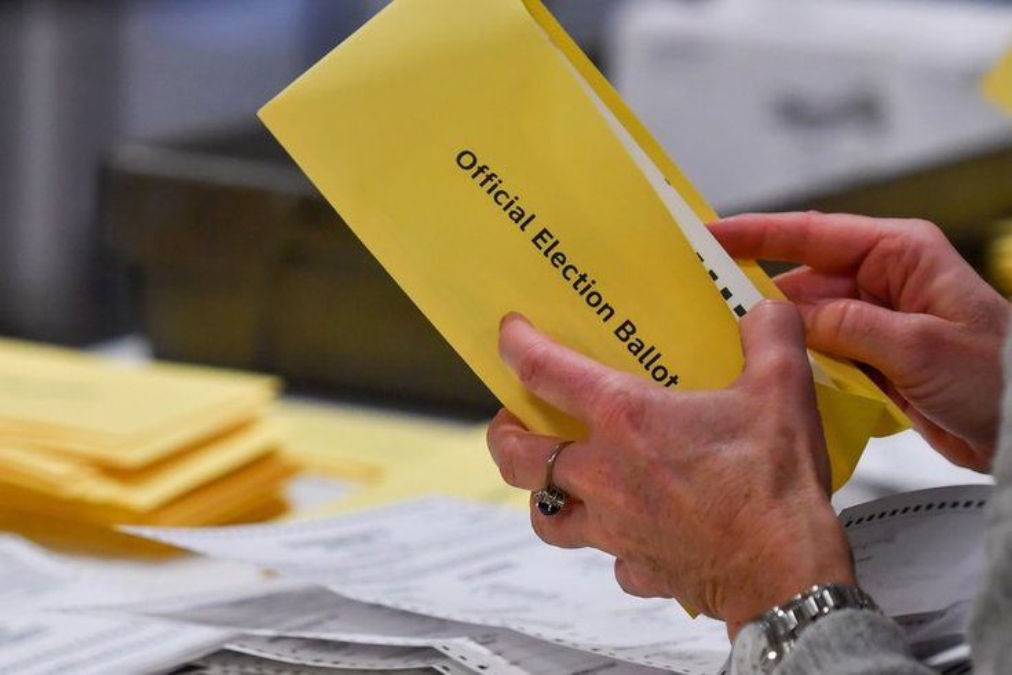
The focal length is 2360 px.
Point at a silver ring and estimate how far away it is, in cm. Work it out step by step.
Location: (550, 491)
Edges: (547, 514), (561, 441)
Apparent span = sqrt((561 - 547)**2 + (514 - 441)**2) = 74 px
Actual span ~ 3.0 cm
Distance from the camera = focal length * actual span / apparent span = 2360 * 3.0 / 74 = 95.7 cm
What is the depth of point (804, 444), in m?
0.90
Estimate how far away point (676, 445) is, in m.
0.90
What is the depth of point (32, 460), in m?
1.27
